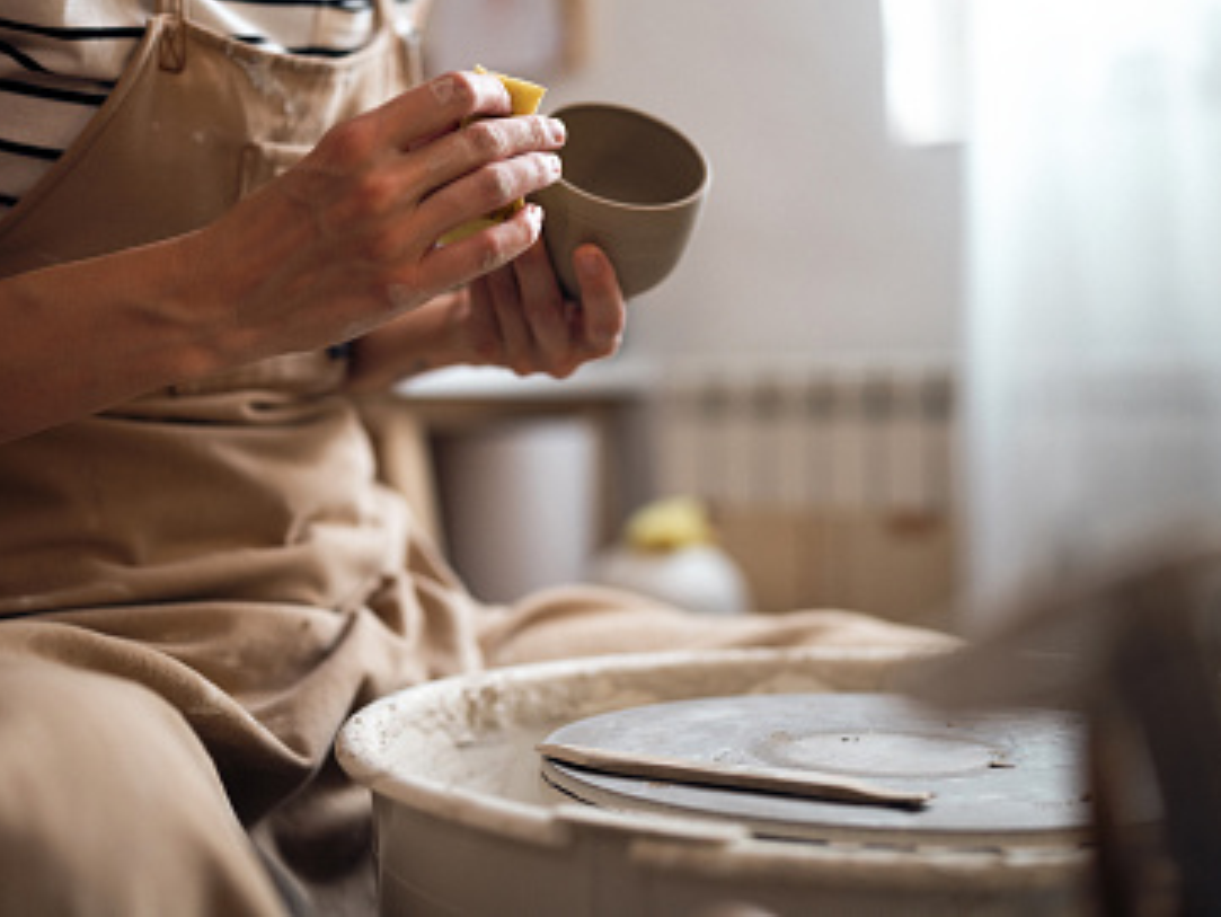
camera-nearest of the ceramic cup and the yellow sponge at pixel [519, 106]:
the yellow sponge
depth of pixel [282, 109]:
42.9 in
dist the ceramic cup at pixel [624, 194] to the yellow sponge at pixel [519, 106]:
6.5 in
pixel [292, 390] vs pixel [25, 326] farther:
pixel [292, 390]
Euclidean distance pixel [25, 326] to pixel [292, 390]:
7.5 in
Euclidean distance pixel [201, 604] to pixel [282, 109]:
9.7 in
pixel [201, 604] depth from viewpoint:
39.2 in
